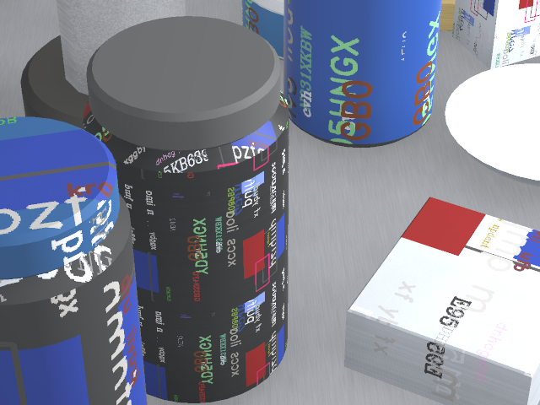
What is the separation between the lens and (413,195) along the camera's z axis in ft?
1.945

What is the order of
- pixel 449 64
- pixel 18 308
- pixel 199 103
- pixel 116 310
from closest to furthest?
1. pixel 18 308
2. pixel 116 310
3. pixel 199 103
4. pixel 449 64

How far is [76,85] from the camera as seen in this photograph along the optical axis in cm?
59.8

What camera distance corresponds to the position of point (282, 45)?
2.211 ft

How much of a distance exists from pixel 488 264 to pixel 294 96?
156mm

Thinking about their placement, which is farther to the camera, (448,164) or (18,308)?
(448,164)

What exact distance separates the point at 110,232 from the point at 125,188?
69 millimetres

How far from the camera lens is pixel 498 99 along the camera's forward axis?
639 mm

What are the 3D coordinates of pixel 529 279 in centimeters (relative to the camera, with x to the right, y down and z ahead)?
(10.0, 3.0, 50.0)

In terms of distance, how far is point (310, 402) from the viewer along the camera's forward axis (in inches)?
19.38

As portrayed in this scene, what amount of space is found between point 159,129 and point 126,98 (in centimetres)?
1.6

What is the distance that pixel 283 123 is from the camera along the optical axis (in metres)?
0.438

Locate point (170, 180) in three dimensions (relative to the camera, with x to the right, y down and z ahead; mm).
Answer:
(-32, -7, 420)

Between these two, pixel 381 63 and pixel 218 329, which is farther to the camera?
pixel 381 63

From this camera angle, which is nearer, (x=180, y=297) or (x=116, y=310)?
(x=116, y=310)

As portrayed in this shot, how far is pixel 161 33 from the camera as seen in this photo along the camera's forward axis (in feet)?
1.469

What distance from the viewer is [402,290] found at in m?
0.495

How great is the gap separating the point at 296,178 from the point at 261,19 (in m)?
0.111

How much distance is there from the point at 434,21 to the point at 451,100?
0.044m

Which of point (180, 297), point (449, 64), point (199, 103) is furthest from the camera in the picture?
point (449, 64)

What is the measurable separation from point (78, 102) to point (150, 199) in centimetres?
17.8

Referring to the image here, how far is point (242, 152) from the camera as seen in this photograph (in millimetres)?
423

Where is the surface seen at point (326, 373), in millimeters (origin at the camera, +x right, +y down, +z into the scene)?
(22, 67, 504)
